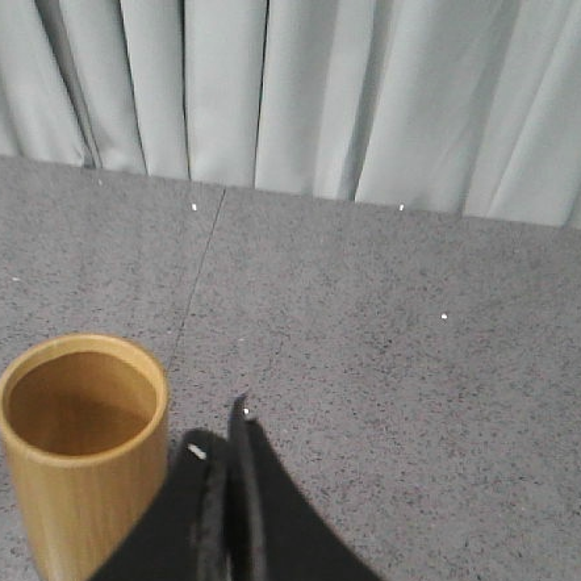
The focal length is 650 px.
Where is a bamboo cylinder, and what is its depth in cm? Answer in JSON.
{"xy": [80, 400], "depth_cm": 35.5}
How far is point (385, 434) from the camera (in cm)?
46.4
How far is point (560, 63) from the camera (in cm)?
56.2
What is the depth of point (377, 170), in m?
0.666
